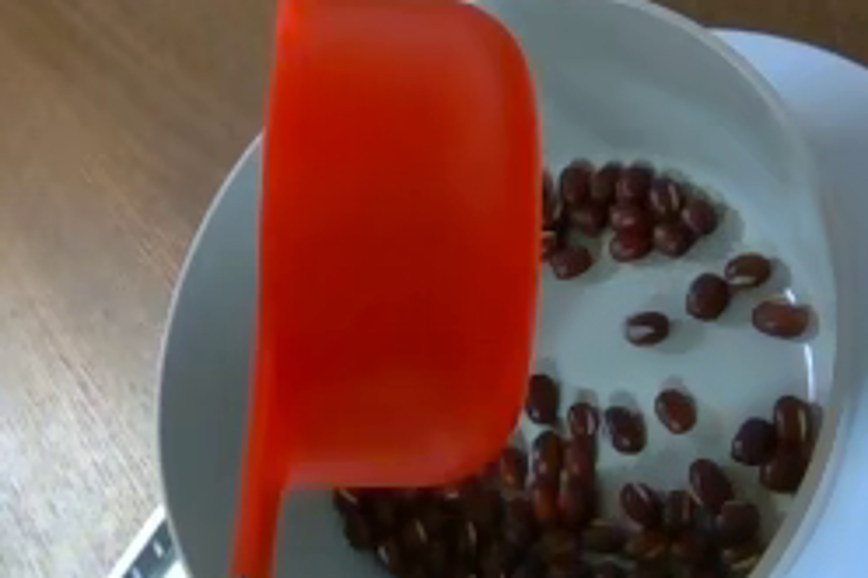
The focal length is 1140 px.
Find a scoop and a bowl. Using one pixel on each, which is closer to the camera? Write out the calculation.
Scoop: pixel (404, 134), depth ≈ 10.5 cm
Bowl: pixel (652, 96), depth ≈ 19.1 cm
Compare the depths: 10.5 < 19.1
Closer: scoop
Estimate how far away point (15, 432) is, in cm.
37.7
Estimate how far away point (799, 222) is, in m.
0.177
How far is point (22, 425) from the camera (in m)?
0.374
